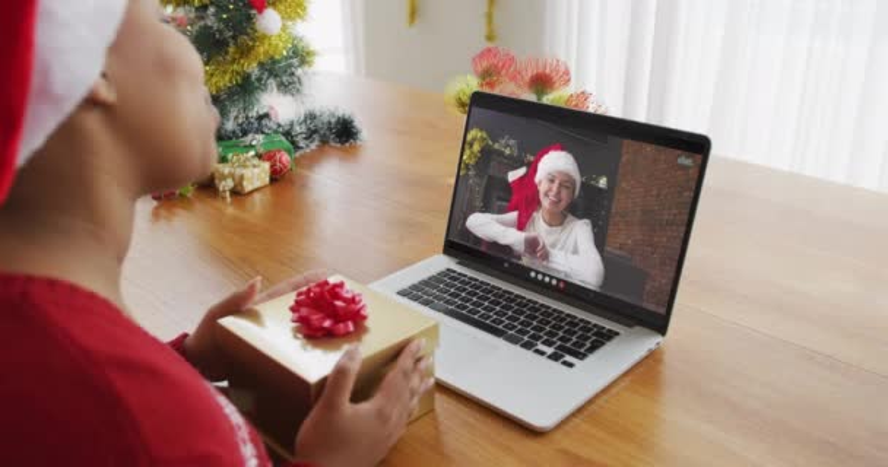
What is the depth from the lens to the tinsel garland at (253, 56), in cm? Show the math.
Opposite edges: (207, 81), (290, 30)
Physical size parallel to the image plane ≈ 16.8 cm
Size in pixels = sqrt((290 - 207)^2 + (81 - 30)^2) = 97 px
Focal length ≈ 810 px
Distance = focal length * physical size / size in pixels = 810 * 16.8 / 97 = 140.3 cm
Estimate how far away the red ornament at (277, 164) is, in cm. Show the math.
Opposite edges: (268, 150), (282, 177)
Physical size parallel to the image plane ≈ 5.3 cm
Size in pixels = sqrt((282 - 268)^2 + (177 - 150)^2) = 30 px
Distance = focal length * physical size / size in pixels = 810 * 5.3 / 30 = 143.1 cm
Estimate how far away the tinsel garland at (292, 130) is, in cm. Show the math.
Opposite edges: (218, 136), (360, 128)
Physical size parallel to the image plane ≈ 28.2 cm
Size in pixels = sqrt((360 - 218)^2 + (136 - 128)^2) = 142 px
Distance = focal length * physical size / size in pixels = 810 * 28.2 / 142 = 160.9 cm
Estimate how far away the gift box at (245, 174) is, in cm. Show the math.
Opposite edges: (212, 174), (270, 174)
Physical size parallel to the image plane ≈ 9.8 cm
Size in pixels = 270 - 212 = 58 px
Distance = focal length * physical size / size in pixels = 810 * 9.8 / 58 = 136.9 cm
